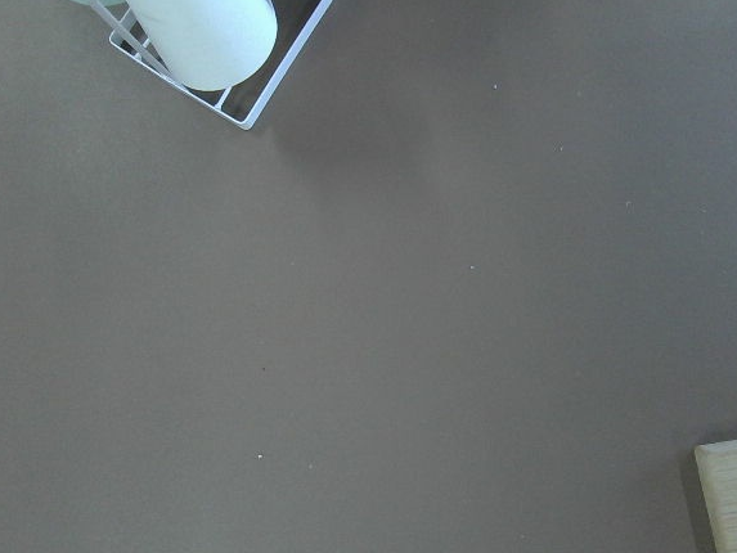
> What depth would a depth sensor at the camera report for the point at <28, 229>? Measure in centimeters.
46.7
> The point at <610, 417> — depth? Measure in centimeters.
41.3
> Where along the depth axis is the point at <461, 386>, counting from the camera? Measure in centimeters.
42.4
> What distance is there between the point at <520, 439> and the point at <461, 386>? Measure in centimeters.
5.3
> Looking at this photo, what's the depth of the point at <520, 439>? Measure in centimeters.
41.7
